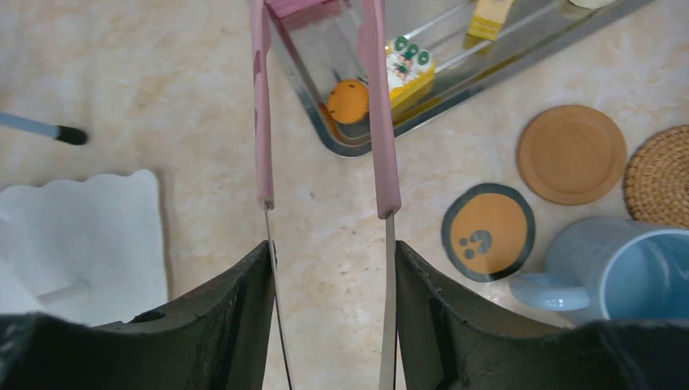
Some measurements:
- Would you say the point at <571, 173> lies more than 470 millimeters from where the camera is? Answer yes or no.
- no
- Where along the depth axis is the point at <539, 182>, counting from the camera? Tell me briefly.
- 316 millimeters from the camera.
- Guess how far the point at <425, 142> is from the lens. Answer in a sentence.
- The point at <425, 142> sits about 340 millimeters away.
